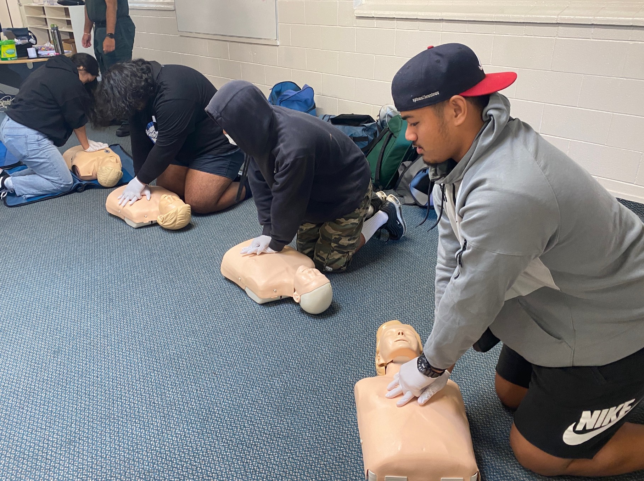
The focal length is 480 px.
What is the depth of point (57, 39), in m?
5.168
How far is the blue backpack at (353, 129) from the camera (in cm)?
315.6
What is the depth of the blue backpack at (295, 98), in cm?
344.5
